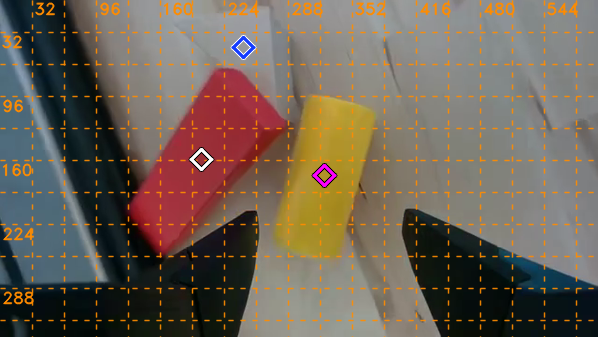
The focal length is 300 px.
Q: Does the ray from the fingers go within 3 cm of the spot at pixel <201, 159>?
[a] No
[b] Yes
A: a
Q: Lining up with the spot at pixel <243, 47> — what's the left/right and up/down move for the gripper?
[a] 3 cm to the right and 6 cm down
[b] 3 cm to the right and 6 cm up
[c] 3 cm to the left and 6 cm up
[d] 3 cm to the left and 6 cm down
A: c
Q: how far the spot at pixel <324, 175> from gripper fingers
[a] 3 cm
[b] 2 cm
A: b
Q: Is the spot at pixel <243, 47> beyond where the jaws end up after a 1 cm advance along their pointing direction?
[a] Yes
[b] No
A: a
